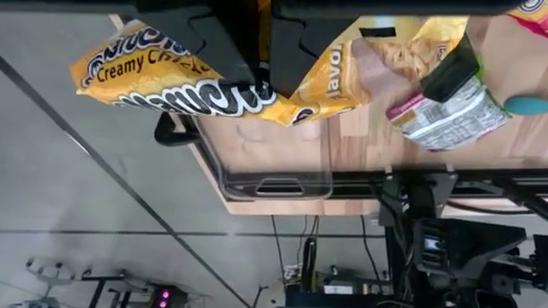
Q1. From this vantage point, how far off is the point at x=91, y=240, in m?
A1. 3.74

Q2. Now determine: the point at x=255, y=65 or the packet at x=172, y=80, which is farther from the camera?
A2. packet at x=172, y=80

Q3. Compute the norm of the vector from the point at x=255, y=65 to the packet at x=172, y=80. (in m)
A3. 0.04

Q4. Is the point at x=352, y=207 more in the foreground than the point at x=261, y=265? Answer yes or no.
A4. yes

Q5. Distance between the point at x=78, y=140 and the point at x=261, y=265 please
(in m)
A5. 2.39

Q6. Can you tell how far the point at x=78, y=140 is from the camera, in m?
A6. 2.24

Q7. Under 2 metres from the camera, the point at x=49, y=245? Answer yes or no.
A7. no

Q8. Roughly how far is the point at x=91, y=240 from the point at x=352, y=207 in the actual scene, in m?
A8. 3.74

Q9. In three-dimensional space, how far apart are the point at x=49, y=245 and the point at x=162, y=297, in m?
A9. 1.54

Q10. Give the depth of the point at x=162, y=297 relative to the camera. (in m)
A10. 4.73

